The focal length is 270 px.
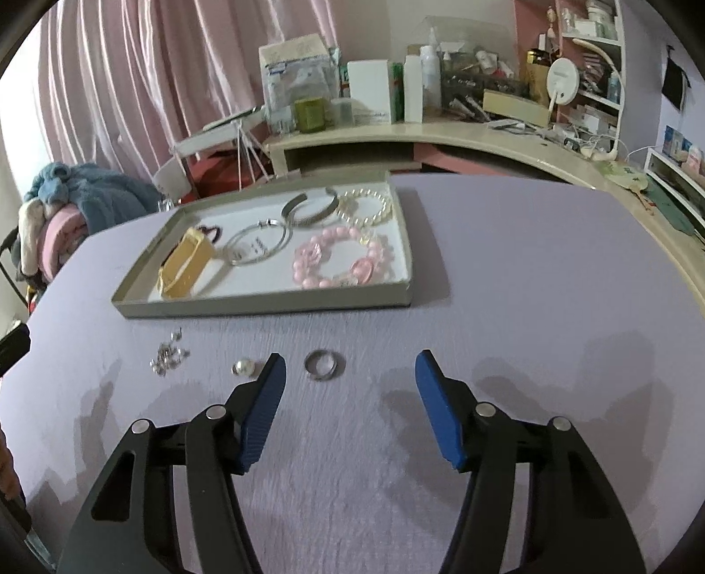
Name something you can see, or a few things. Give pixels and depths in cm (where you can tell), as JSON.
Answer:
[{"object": "pearl bead", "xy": [243, 366], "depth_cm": 16.7}, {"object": "grey tray", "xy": [263, 305], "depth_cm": 19.4}, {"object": "silver ring", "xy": [324, 364]}]

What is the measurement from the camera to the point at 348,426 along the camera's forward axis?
0.465 feet

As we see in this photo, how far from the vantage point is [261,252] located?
0.264 metres

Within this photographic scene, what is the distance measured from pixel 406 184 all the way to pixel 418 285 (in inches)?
7.13

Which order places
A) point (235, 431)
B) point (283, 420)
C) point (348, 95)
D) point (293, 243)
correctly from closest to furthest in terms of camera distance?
point (235, 431)
point (283, 420)
point (293, 243)
point (348, 95)

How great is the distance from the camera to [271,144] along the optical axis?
0.598 metres

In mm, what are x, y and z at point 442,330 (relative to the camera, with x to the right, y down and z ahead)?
(62, 29, 179)

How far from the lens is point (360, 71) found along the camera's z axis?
54.8 cm

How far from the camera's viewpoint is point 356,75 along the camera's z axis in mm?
557

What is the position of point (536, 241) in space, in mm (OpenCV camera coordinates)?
(188, -47, 233)

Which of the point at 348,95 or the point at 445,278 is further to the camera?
the point at 348,95

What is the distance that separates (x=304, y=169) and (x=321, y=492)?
70.4 cm

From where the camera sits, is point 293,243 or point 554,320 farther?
point 293,243

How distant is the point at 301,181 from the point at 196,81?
0.918m

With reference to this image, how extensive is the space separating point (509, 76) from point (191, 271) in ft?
3.585

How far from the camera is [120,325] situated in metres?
0.219

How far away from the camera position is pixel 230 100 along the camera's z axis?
0.759m

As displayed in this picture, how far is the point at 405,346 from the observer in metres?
0.174
